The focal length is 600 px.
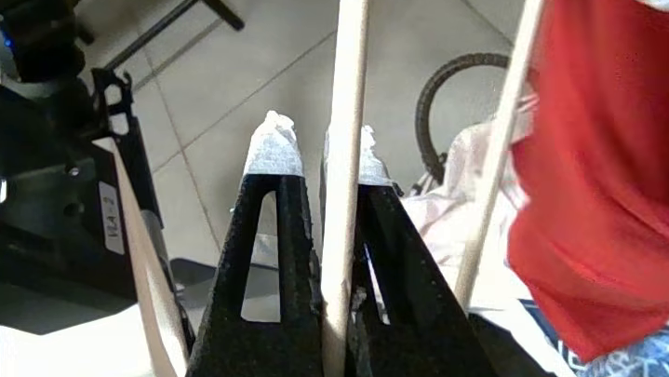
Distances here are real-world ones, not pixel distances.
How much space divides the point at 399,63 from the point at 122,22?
0.853m

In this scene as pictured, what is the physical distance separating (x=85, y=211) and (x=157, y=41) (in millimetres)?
1361

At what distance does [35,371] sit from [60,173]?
96 mm

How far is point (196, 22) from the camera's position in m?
1.476

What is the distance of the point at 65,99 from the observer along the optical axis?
1.896 feet

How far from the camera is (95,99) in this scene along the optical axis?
626 mm

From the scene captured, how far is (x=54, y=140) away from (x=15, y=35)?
0.287 metres

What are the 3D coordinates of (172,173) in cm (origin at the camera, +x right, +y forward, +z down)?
(-36.7, 133.3, -3.4)

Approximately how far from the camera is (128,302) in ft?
0.864

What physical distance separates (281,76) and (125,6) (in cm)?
63.6

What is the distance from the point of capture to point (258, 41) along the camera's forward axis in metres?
1.337

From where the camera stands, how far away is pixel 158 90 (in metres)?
1.453

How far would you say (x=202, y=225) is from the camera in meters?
1.233

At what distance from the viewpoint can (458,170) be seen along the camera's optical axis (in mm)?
586

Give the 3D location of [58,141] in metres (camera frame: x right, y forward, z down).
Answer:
(-0.139, 0.289, -0.023)

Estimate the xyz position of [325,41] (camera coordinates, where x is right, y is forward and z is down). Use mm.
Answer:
(-22, 1241, -304)

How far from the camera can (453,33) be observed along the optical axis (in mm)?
1098

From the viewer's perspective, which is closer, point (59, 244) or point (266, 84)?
point (59, 244)

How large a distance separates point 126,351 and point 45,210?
0.077m
